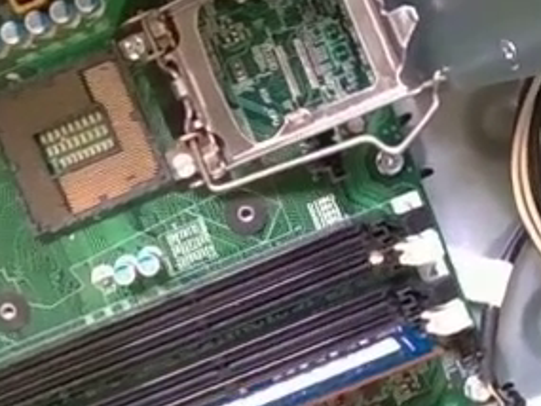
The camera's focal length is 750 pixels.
how far away is the surface at <152, 298> from the camera in this shot -> 21.5cm
From the camera, how far is the surface at <128, 190>? -> 21.0cm
How far from the camera would you say the surface at <321, 8> is? -> 21.3cm
How far away from the viewer does the surface at <342, 110> sit? -> 19.6cm
The surface at <120, 403> — depth? -> 21.2cm
What's the camera depth reading for the surface at <503, 19>? -> 14.6cm
If you measured straight from the surface at <342, 110> to the surface at <209, 281> with a ruler, what would you get? -> 6.0cm
camera to the surface at <209, 281> distance pls -> 21.1cm
